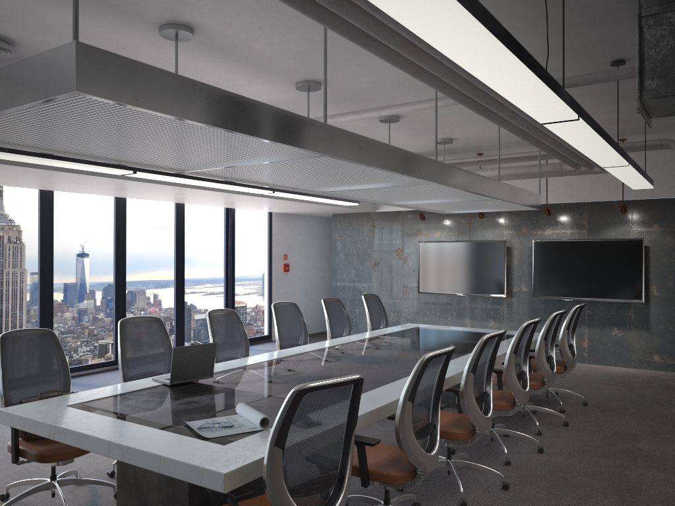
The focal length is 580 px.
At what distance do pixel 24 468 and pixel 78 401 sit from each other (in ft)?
4.70

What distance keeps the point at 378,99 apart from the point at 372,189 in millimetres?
1258

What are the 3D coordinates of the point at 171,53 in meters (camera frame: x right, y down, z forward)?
(-1.37, -1.64, 4.80)

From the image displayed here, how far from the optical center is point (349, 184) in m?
5.16

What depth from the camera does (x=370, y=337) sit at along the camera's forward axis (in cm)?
672

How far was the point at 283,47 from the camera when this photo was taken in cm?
466

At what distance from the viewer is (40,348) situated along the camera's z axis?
4.12m

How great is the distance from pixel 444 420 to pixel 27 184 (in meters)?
5.60

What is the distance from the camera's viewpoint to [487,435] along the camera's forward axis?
5478mm

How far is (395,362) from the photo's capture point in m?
5.14

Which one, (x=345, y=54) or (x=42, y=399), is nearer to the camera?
(x=42, y=399)

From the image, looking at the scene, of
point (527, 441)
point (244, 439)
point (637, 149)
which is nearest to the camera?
point (244, 439)

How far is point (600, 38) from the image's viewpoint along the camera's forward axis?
4470 millimetres

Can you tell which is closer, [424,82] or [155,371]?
[424,82]

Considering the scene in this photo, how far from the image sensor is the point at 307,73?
533 cm

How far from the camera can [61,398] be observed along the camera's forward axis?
3.80 metres

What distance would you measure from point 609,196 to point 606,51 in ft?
15.5

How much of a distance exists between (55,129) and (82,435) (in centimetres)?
159

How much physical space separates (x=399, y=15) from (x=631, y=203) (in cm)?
813

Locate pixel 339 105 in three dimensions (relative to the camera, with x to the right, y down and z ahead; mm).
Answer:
(18, -1632, 6474)

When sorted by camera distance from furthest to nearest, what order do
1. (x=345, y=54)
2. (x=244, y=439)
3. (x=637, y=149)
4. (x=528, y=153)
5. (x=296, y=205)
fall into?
1. (x=296, y=205)
2. (x=528, y=153)
3. (x=637, y=149)
4. (x=345, y=54)
5. (x=244, y=439)

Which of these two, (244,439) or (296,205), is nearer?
(244,439)

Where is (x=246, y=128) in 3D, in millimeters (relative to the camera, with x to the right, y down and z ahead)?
(-461, -631, 2951)
